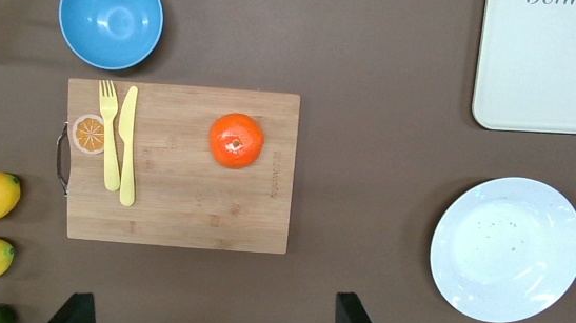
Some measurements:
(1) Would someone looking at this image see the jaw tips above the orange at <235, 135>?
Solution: No.
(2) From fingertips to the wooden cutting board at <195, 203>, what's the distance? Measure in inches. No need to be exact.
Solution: 17 inches.
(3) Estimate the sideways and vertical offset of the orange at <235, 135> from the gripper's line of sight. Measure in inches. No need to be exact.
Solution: Right: 0 inches, then up: 2 inches.
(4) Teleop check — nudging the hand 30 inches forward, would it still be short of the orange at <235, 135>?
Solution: No.
